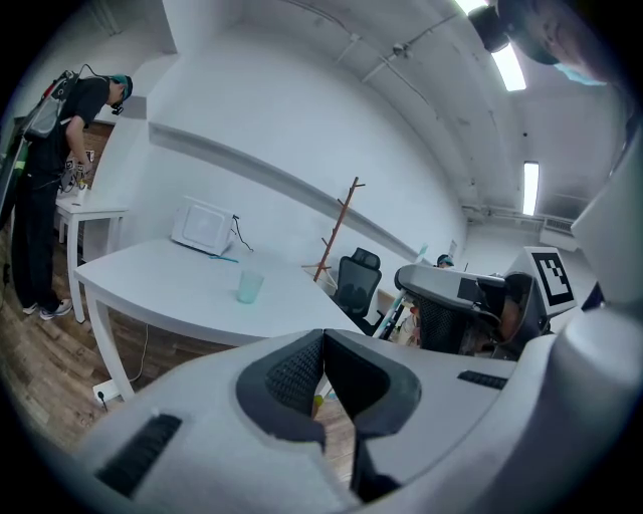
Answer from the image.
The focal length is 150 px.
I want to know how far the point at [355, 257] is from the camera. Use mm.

Approximately 1575 millimetres

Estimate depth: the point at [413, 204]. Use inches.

Approximately 73.7 inches

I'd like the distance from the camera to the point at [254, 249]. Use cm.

Approximately 133.8 centimetres

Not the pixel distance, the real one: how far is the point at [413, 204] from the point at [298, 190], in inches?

Approximately 62.5 inches

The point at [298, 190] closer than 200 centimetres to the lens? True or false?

True

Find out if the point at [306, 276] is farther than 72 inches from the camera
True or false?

False

